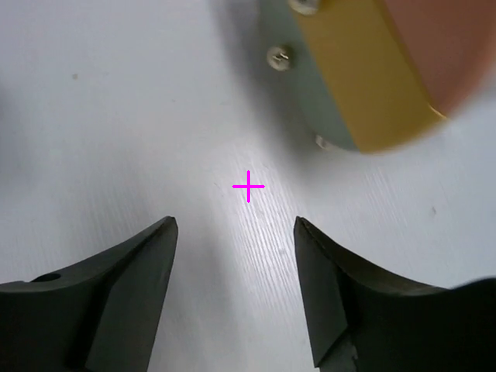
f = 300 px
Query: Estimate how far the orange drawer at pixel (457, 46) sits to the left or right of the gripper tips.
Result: 91 mm to the right
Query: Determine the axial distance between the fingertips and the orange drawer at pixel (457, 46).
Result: 42 mm
